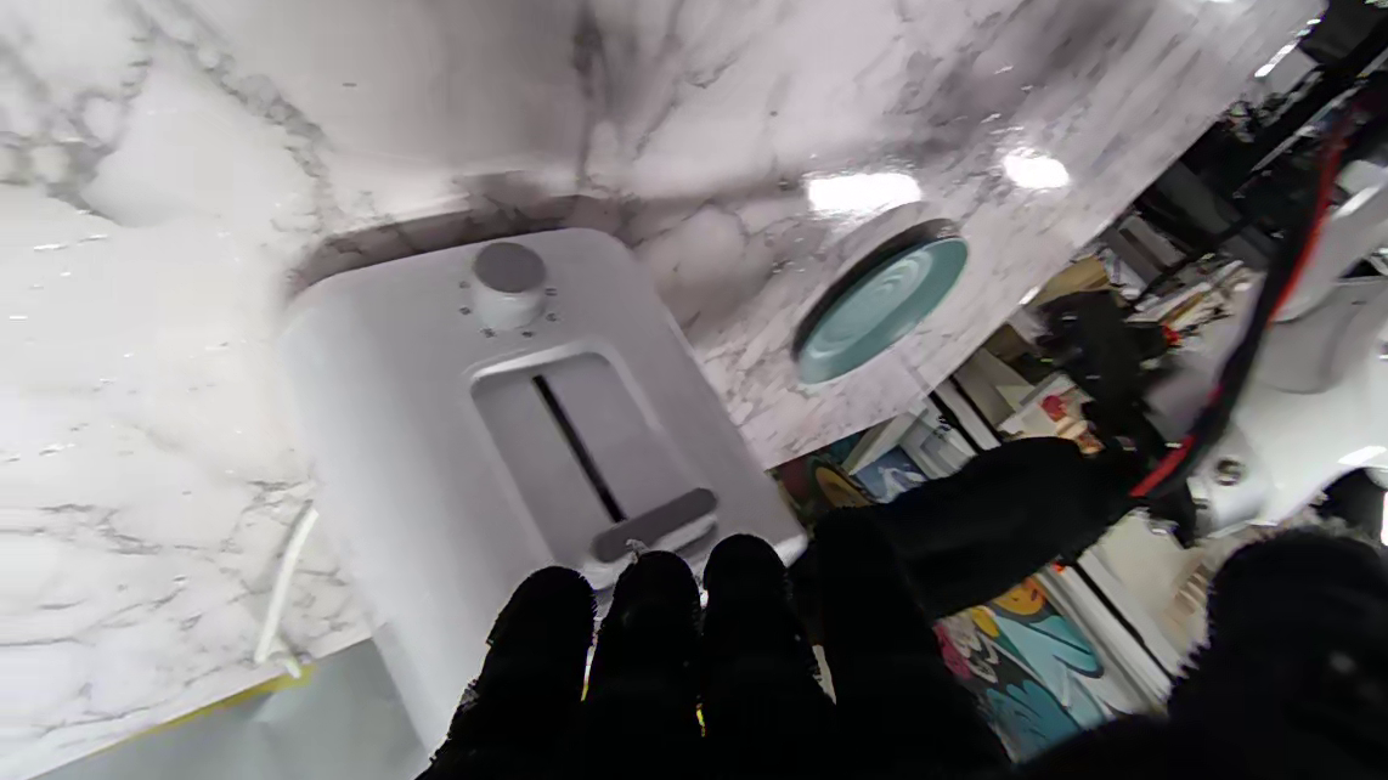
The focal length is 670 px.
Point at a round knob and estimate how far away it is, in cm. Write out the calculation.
Position in the image: (511, 267)
Edges: (508, 243), (508, 328)
Size in pixels = 328 - 243 = 85 px
Actual size ~ 2.9 cm
Distance = focal length * actual size / size in pixels = 670 * 2.9 / 85 = 22.9 cm
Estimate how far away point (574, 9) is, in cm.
21.4
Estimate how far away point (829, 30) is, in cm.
29.0
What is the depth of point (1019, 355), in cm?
278.8
